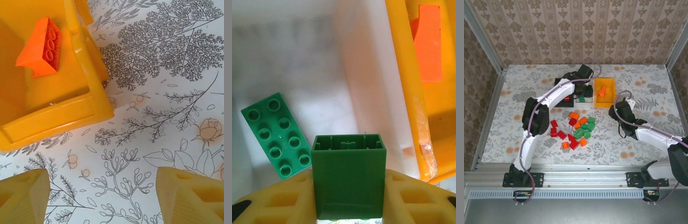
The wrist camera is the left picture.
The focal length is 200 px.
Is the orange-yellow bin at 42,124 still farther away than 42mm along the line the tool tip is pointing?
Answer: yes
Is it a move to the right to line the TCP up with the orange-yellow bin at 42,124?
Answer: no
